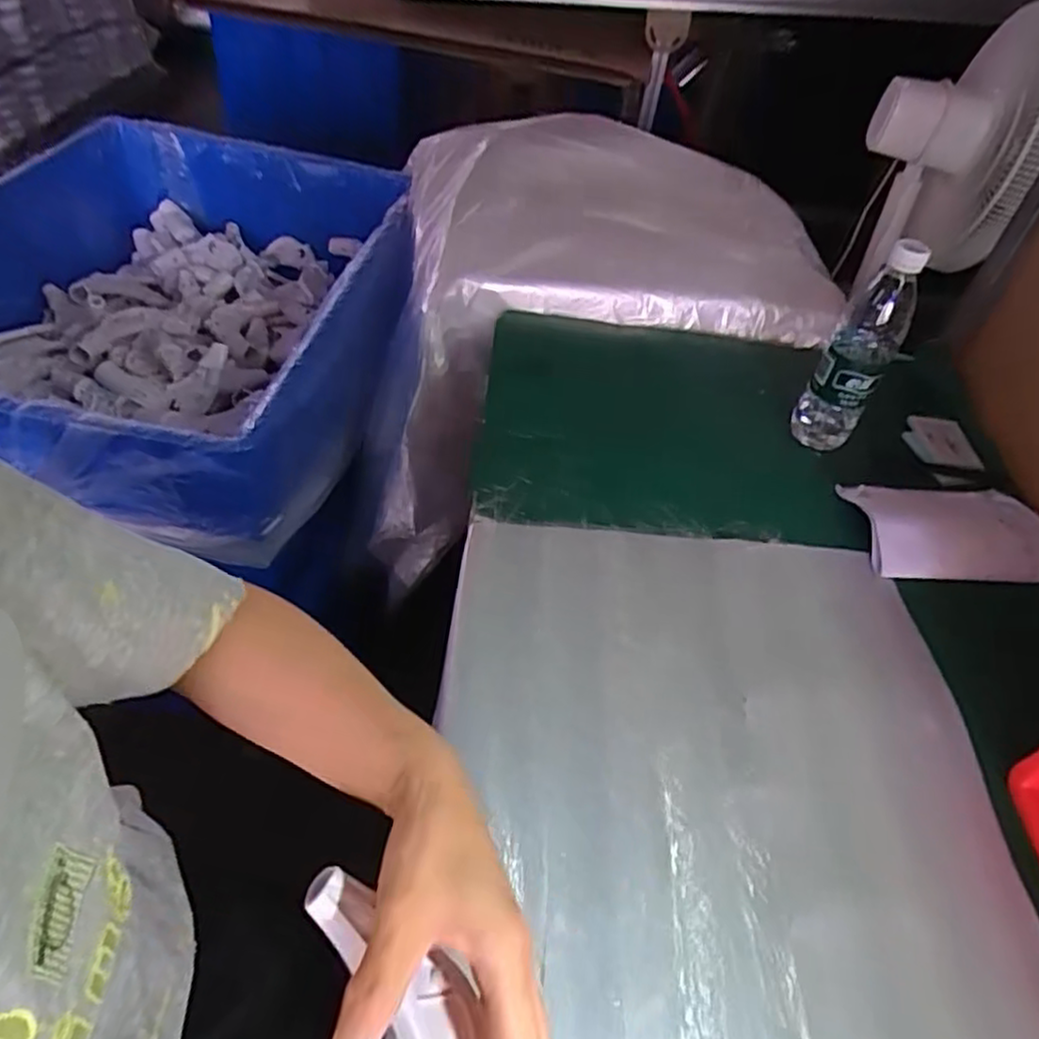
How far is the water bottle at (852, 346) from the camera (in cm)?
73.5
